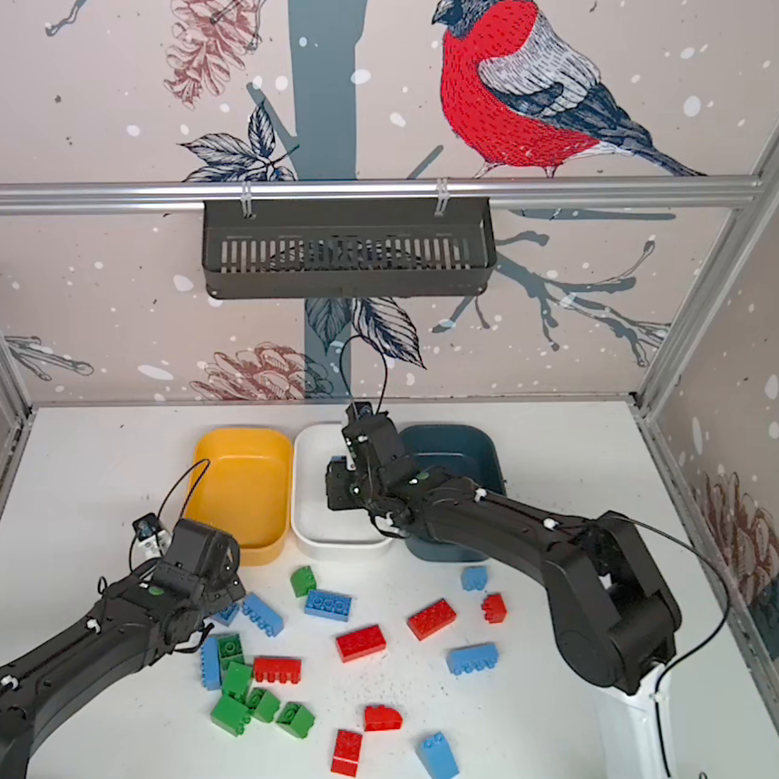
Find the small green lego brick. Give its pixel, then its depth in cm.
(303, 579), 97.4 cm
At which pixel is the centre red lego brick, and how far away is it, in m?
(493, 605), 0.940 m
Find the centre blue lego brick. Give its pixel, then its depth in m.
(320, 603), 0.949 m
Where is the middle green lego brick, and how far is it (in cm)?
(263, 705), 85.2 cm
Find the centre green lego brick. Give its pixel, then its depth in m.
(237, 677), 0.877 m
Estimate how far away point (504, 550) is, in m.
0.63
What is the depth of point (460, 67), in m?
0.85
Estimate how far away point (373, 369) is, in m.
1.22
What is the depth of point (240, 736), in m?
0.85
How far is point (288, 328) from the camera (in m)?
1.15
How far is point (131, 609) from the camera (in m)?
0.62
